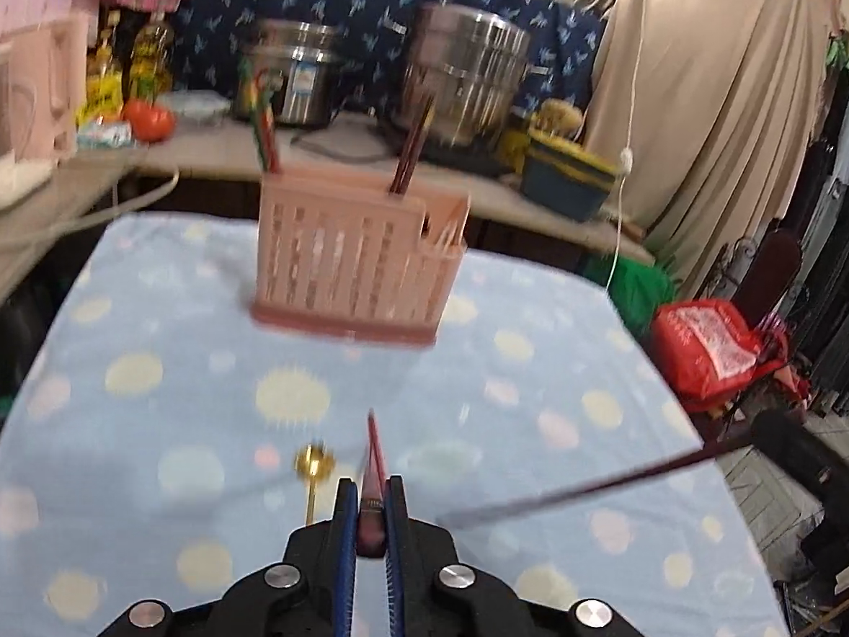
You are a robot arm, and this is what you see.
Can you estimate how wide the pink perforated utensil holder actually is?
0.18 m

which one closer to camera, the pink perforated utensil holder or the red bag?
the pink perforated utensil holder

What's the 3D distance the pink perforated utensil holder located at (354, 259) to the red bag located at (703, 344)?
1.03 m

